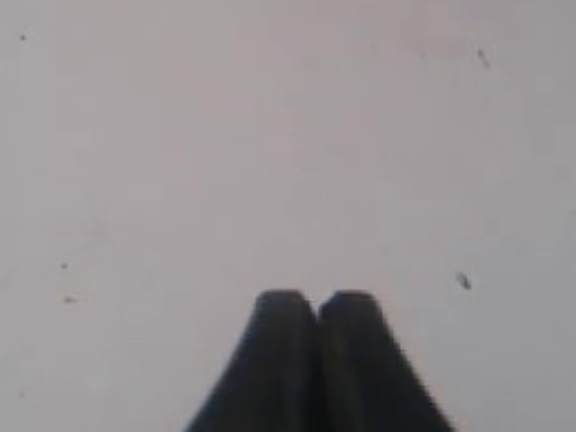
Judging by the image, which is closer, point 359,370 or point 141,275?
point 359,370

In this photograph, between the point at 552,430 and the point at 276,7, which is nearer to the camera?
the point at 552,430

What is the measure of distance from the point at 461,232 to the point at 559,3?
0.093 meters

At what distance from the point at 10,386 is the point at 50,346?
0.039 feet

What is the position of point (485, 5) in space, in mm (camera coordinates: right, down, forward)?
(59, -62, 319)

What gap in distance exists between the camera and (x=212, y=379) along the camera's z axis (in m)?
0.245

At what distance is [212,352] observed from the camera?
0.817 feet

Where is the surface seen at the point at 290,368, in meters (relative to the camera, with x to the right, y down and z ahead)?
(0.000, 0.013, 0.099)

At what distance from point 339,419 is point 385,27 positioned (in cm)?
23.3

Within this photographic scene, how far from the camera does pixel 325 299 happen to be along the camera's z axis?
250 millimetres

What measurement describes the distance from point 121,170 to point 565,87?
0.122m

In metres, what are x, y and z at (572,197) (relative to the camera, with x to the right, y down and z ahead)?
(0.071, -0.005, 0.274)

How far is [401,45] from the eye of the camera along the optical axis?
308 mm

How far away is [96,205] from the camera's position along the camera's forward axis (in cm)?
27.4

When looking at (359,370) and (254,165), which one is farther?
(254,165)

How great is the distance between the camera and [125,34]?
311 mm

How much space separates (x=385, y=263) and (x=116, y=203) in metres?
0.068

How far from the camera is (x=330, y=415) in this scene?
0.093 m

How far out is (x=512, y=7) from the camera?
31.8 centimetres

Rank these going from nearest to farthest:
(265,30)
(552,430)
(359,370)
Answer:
1. (359,370)
2. (552,430)
3. (265,30)

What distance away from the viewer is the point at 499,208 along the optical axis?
272 mm

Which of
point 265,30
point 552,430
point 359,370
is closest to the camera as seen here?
point 359,370
